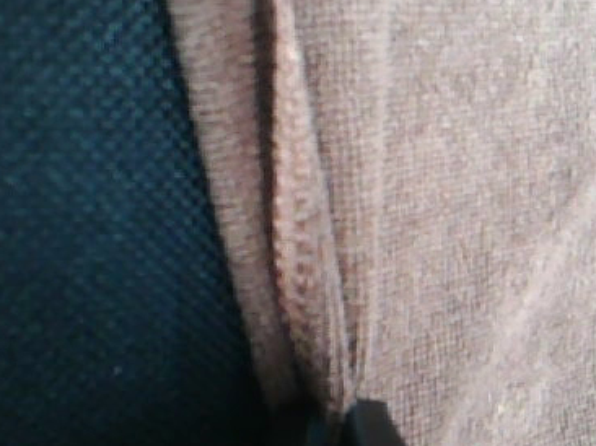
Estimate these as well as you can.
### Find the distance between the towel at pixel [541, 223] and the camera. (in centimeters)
14.8 centimeters

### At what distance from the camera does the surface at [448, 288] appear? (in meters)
0.135 meters

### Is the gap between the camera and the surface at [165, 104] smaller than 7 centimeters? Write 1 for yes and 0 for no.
0

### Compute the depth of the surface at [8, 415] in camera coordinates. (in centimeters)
9.2 centimeters

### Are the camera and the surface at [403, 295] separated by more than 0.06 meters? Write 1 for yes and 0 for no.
1

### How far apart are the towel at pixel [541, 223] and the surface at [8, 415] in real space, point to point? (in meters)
0.098 meters

